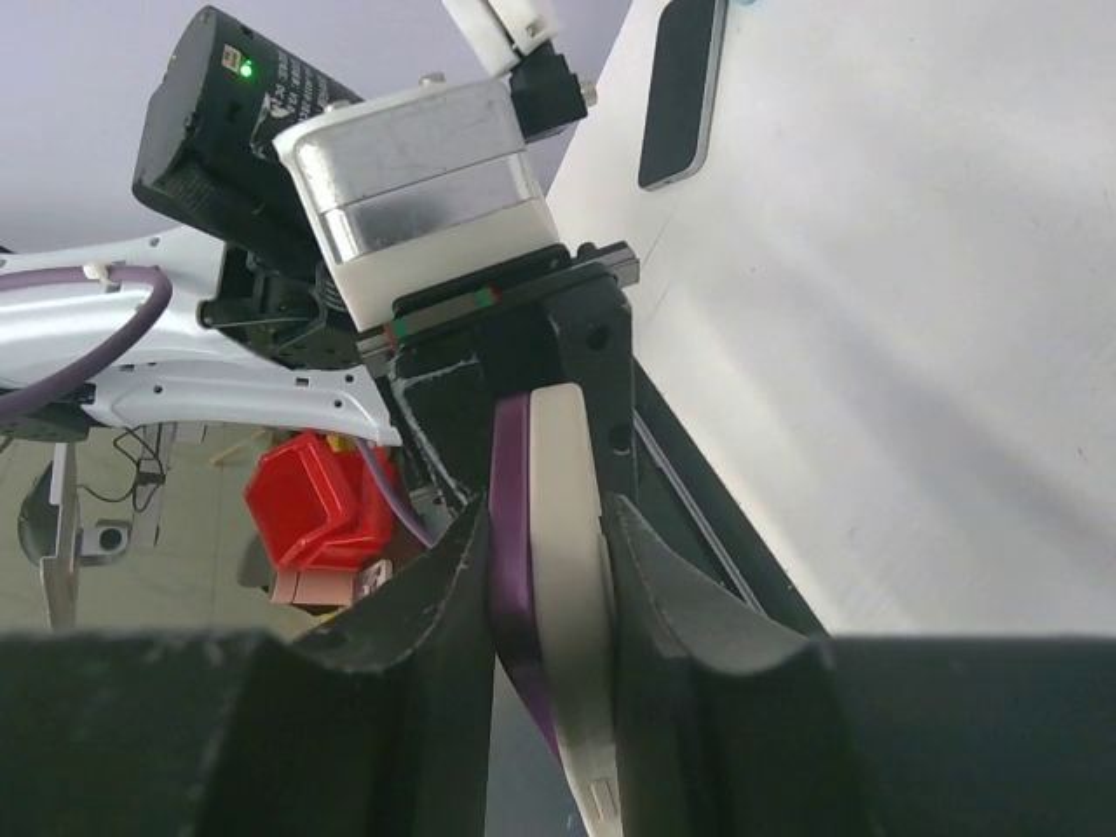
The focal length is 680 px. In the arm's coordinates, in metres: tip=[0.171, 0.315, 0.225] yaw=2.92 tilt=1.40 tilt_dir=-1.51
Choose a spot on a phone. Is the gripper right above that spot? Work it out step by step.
Phone: at (675, 82)
Spot straight below the gripper: (1042, 576)
Offset right in the picture ≈ -0.153 m
Offset up in the picture ≈ 0.377 m
Picture right, in the arm's axes = (cos(yaw), sin(yaw)) = (cos(2.92), sin(2.92)) = (-0.976, 0.220)
Picture up, in the arm's axes = (-sin(yaw), cos(yaw)) = (-0.220, -0.976)
Move = offset right × picture right + offset up × picture up = -0.153 × (-0.976, 0.220) + 0.377 × (-0.220, -0.976) = (0.066, -0.402) m
Target = tip + move = (0.171, 0.315) + (0.066, -0.402) = (0.237, -0.087) m
Length of the move = √(0.066² + (-0.402)²) = 0.407 m
Lined up (within 0.02 m)? 0.407 ≥ 0.02, so no
